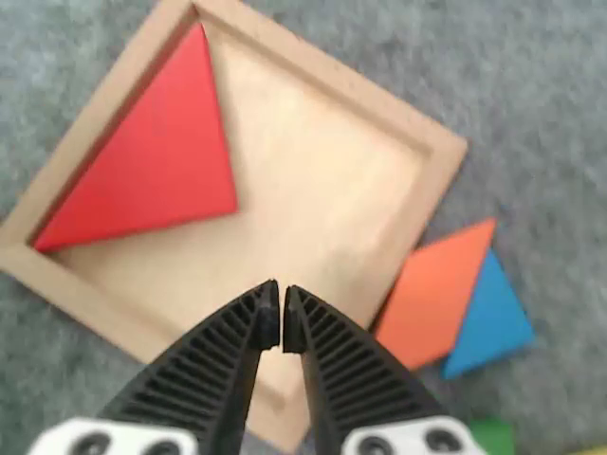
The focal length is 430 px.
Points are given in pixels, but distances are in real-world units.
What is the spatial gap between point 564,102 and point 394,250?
9.3 centimetres

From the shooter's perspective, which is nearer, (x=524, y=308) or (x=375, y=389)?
(x=375, y=389)

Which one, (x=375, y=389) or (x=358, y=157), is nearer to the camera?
(x=375, y=389)

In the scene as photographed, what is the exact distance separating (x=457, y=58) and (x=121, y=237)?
0.474 feet

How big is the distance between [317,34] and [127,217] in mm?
99

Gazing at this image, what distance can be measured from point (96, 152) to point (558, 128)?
0.573 feet

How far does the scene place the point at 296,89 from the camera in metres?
0.164

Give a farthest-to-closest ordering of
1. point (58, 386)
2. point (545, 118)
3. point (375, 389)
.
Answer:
point (545, 118) > point (58, 386) > point (375, 389)

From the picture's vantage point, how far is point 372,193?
6.26 inches

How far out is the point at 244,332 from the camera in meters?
0.104

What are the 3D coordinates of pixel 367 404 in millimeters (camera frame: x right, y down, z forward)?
(11, 34, 83)

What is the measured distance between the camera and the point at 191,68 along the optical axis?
15.8 centimetres

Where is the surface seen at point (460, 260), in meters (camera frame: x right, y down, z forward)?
(0.052, 0.011, 0.150)

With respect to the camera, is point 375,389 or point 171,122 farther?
point 171,122

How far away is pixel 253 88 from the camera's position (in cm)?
16.3

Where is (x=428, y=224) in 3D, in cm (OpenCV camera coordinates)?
(4.3, -0.1, 16.1)

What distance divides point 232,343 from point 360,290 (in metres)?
0.060

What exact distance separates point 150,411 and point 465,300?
10.9 centimetres

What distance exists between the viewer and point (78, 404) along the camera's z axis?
14.7cm

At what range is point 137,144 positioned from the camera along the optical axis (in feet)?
0.504

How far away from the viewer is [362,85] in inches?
6.31

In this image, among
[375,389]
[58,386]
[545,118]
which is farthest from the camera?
[545,118]

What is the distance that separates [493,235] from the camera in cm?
16.2
